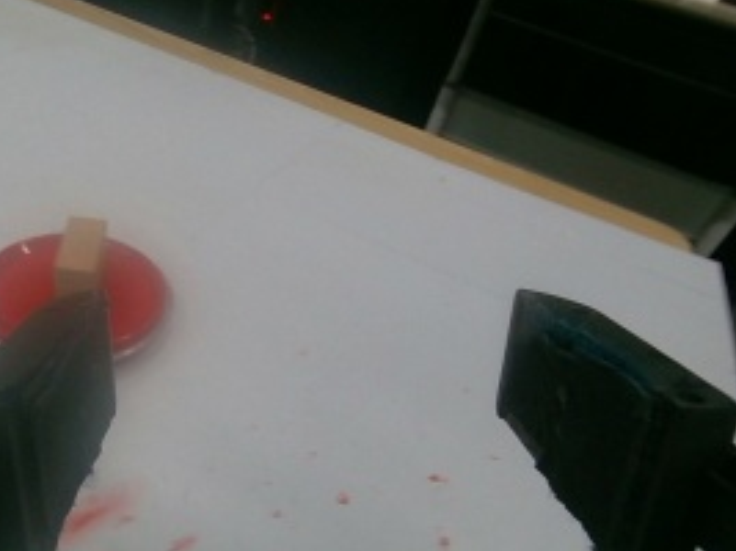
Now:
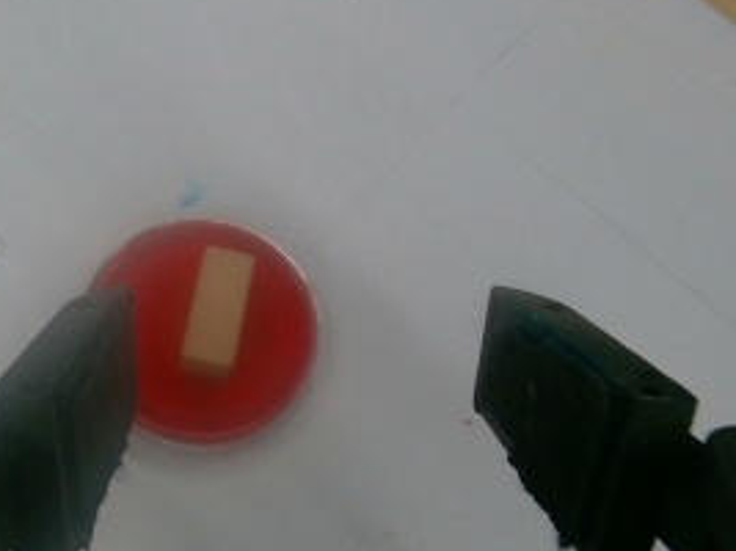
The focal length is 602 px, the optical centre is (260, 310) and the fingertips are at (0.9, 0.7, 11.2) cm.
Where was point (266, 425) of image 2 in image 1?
[134, 346]
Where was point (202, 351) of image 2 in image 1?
[66, 263]
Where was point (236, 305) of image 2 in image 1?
[93, 244]
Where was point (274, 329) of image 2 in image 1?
[130, 279]
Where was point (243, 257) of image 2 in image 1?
[97, 215]
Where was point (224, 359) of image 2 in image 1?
[86, 267]
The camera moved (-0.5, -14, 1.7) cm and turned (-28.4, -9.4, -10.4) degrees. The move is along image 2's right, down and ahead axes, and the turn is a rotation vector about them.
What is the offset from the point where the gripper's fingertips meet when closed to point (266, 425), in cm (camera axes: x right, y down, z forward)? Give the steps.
Same point in image 1: (134, 346)
Lens distortion: small
Corrected for the turn = (134, 346) rotated by (28.4, 9.4, 10.4) degrees = (253, 16)
Shift in y = 16 - 425 = -409 px
Pixels from centre = 16 - 310 = -294 px
Depth = (focal length × move down - pixels from centre × move ahead) / shift = (602 × (-14) - (-294) × 1.7) / (-409) = (-8428 - (-499.8)) / (-409) = -7928.2 / (-409) = 19.4 cm
Right of the camera = (x - centre x) × depth / focal length = (266 - 260) × 19.4 / 602 = 0.2 cm
Down from the camera = (y - centre y) × depth / focal length = (425 - 310) × 19.4 / 602 = 3.7 cm
From the fingertips = (right, down, depth) - fingertips = (0.2, 3.7, 19.4) - (0.9, 0.7, 11.2) = (-0.7, 3.0, 8.2) cm
Between the fingers? no
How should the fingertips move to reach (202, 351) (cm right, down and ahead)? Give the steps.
Same point in image 1: (66, 263)
Lens distortion: small
Corrected for the turn = (66, 263) rotated by (28.4, 9.4, 10.4) degrees = (188, -102)
Shift in y = -102 - 351 = -453 px
Pixels from centre = -102 - 310 = -412 px
Depth = (focal length × move down - pixels from centre × move ahead) / shift = (602 × (-14) - (-412) × 1.7) / (-453) = (-8428 - (-700.4)) / (-453) = -7727.6 / (-453) = 17.1 cm
Right of the camera = (x - centre x) × depth / focal length = (202 - 260) × 17.1 / 602 = -1.6 cm
Down from the camera = (y - centre y) × depth / focal length = (351 - 310) × 17.1 / 602 = 1.2 cm
From the fingertips = (right, down, depth) - fingertips = (-1.6, 1.2, 17.1) - (0.9, 0.7, 11.2) = (-2.5, 0.5, 5.9) cm
Between the fingers? no
